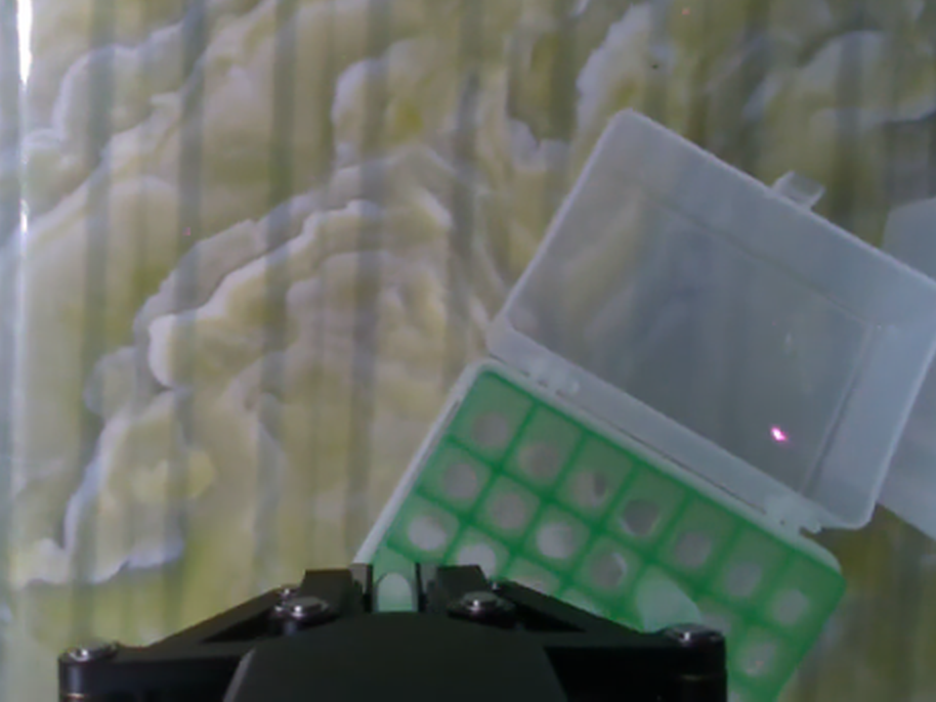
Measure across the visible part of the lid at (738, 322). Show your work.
Real span: about 15.2 cm
Endpoints: (555, 218), (905, 417)
Apparent span = sqrt((905 - 555)^2 + (417 - 218)^2) = 403 px
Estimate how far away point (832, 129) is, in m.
0.386
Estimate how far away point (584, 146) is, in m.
0.391
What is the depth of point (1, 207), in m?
0.404
